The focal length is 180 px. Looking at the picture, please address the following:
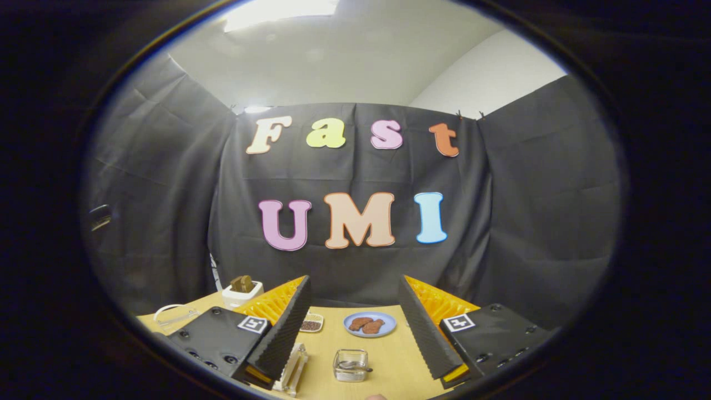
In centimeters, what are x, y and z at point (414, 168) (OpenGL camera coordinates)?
(32.7, 26.1, -99.7)

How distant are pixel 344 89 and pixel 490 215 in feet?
7.621

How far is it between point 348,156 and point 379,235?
1.742ft

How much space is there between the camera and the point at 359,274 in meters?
0.881

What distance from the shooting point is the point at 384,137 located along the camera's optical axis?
1.026 meters

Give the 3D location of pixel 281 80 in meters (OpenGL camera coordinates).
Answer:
(-0.971, 1.832, -1.582)

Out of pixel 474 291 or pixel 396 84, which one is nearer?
pixel 474 291

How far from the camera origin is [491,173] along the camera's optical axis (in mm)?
936

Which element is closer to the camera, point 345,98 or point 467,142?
point 467,142

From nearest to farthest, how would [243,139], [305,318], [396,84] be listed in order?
[305,318]
[243,139]
[396,84]

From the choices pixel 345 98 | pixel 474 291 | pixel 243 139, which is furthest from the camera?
pixel 345 98

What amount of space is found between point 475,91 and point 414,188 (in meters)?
1.200

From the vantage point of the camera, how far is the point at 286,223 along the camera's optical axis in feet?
2.984

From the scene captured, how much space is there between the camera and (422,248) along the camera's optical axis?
0.905 m

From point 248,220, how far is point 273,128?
0.707 meters

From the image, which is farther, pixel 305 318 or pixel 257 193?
pixel 257 193

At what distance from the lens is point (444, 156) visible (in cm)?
101.5

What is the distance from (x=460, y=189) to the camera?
3.177 feet

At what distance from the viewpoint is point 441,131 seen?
1042 mm

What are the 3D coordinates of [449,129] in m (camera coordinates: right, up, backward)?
(0.640, 0.623, -1.049)

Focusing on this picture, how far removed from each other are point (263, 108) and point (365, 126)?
2.691ft

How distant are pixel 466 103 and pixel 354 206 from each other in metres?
1.439

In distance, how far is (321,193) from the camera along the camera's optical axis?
0.948 metres
